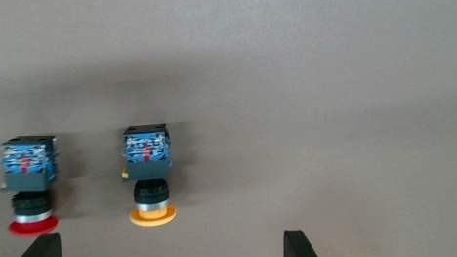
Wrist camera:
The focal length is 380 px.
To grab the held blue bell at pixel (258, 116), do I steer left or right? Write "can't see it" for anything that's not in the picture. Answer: can't see it
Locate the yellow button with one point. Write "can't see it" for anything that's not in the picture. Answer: (149, 177)
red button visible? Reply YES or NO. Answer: YES
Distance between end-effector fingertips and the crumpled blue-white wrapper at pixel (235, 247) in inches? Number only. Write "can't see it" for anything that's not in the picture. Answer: can't see it
